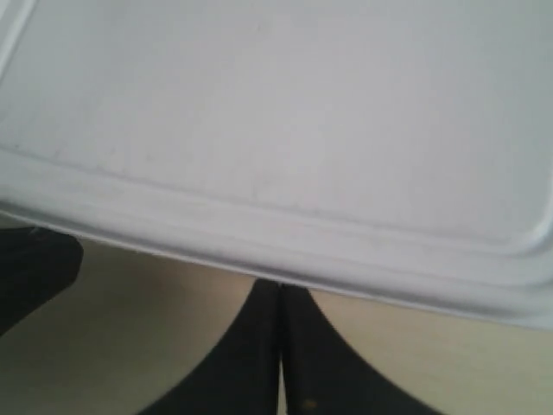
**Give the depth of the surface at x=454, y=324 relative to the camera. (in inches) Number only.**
6.2

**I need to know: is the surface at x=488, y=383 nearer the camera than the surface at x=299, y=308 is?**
Nope

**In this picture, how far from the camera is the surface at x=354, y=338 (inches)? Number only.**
6.4

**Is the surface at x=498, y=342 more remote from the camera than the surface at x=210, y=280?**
Nope

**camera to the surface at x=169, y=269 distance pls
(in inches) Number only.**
7.3

